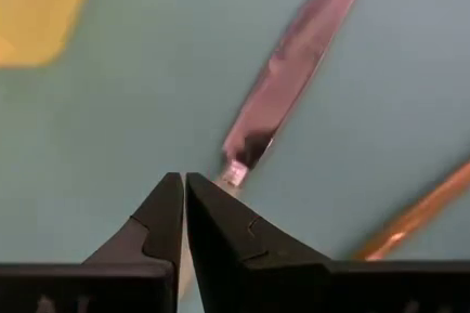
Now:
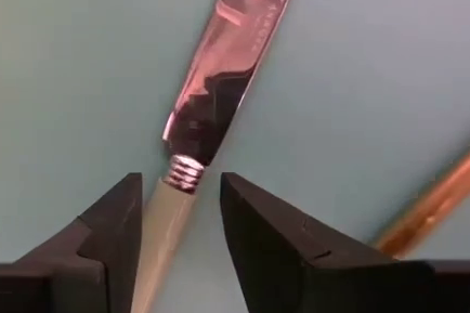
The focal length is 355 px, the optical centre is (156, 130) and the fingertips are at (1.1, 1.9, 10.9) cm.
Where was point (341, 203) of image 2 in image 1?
[343, 210]
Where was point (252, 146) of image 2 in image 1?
[287, 160]
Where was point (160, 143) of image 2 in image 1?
[219, 151]
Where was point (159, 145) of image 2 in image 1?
[218, 152]
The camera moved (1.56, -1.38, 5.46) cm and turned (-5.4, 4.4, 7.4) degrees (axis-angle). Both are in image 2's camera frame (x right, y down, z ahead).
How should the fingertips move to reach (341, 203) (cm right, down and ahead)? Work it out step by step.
In image 1: (343, 210)
Lens distortion: small
Corrected for the turn = (343, 210) rotated by (5.4, -4.4, -7.4) degrees = (313, 152)
Disparity in y = 152 - 203 = -51 px
Pixels from centre = 152 - 130 = 22 px
Depth = (focal length · move down - pixels from centre · move ahead) / disparity = (355 · (-1.38) - 22 · 5.46) / (-51) = (-489.9 - 120.12) / (-51) = -610.02 / (-51) = 12.0 cm
Right of the camera = (x - centre x) · depth / focal length = (341 - 156) · 12.0 / 355 = 6.3 cm
Down from the camera = (y - centre y) · depth / focal length = (203 - 130) · 12.0 / 355 = 2.5 cm
Offset = (right, down, depth) - fingertips = (6.3, 2.5, 12.0) - (1.1, 1.9, 10.9) = (5.2, 0.6, 1.1) cm
Is that point where the fingertips would close? no
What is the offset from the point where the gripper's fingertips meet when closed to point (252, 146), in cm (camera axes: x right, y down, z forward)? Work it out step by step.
In image 1: (287, 160)
Lens distortion: small
Corrected for the turn = (287, 160) rotated by (5.4, -4.4, -7.4) degrees = (257, 111)
Disparity in y = 111 - 146 = -35 px
Pixels from centre = 111 - 130 = -19 px
Depth = (focal length · move down - pixels from centre · move ahead) / disparity = (355 · (-1.38) - (-19) · 5.46) / (-35) = (-489.9 - (-103.74)) / (-35) = -386.16 / (-35) = 11.0 cm
Right of the camera = (x - centre x) · depth / focal length = (252 - 156) · 11.0 / 355 = 3.0 cm
Down from the camera = (y - centre y) · depth / focal length = (146 - 130) · 11.0 / 355 = 0.5 cm
Offset = (right, down, depth) - fingertips = (3.0, 0.5, 11.0) - (1.1, 1.9, 10.9) = (1.9, -1.4, 0.1) cm
Is that point where the fingertips would close? maybe
